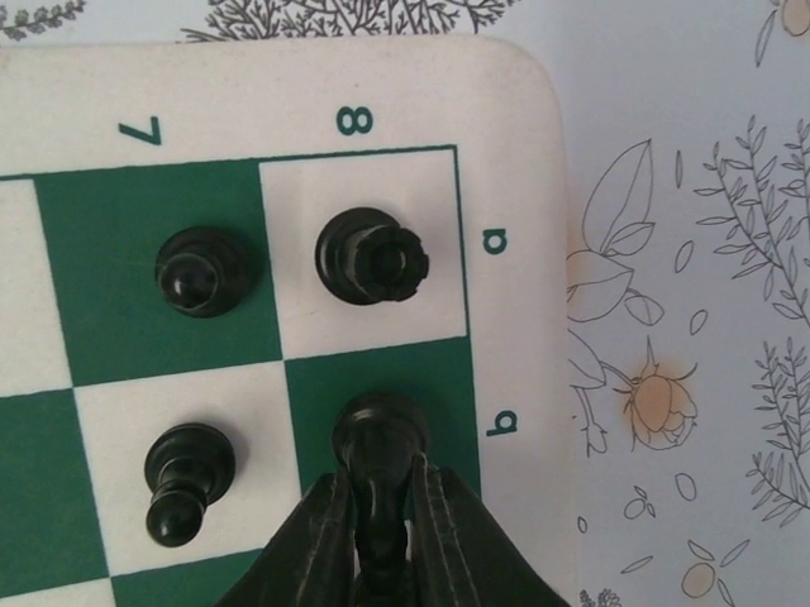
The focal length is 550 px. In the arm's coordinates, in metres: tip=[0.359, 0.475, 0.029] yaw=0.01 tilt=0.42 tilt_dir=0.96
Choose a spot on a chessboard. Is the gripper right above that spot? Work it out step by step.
Chessboard: pixel (38, 158)
Where the gripper would land: (393, 501)
Gap right in the picture ≈ -0.056 m
Gap up in the picture ≈ 0.061 m
Picture right, in the arm's axes = (cos(yaw), sin(yaw)) = (cos(0.01), sin(0.01)) = (1.000, 0.010)
Picture up, in the arm's axes = (-sin(yaw), cos(yaw)) = (-0.010, 1.000)
Move = gap right × picture right + gap up × picture up = -0.056 × (1.000, 0.010) + 0.061 × (-0.010, 1.000) = (-0.057, 0.060) m
Target = tip + move = (0.359, 0.475) + (-0.057, 0.060) = (0.302, 0.535) m
Distance to move = √((-0.057)² + 0.060²) = 0.083 m
Lined up (within 0.02 m)? 0.083 ≥ 0.02, so no
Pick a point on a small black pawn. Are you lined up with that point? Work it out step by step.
Small black pawn: pixel (191, 464)
Where the gripper would land: (393, 501)
Gap right in the picture ≈ -0.034 m
Gap up in the picture ≈ 0.007 m
Picture right, in the arm's axes = (cos(yaw), sin(yaw)) = (cos(0.01), sin(0.01)) = (1.000, 0.010)
Picture up, in the arm's axes = (-sin(yaw), cos(yaw)) = (-0.010, 1.000)
Move = gap right × picture right + gap up × picture up = -0.034 × (1.000, 0.010) + 0.007 × (-0.010, 1.000) = (-0.034, 0.007) m
Target = tip + move = (0.359, 0.475) + (-0.034, 0.007) = (0.325, 0.482) m
Distance to move = √((-0.034)² + 0.007²) = 0.035 m
Lined up (within 0.02 m)? 0.035 ≥ 0.02, so no
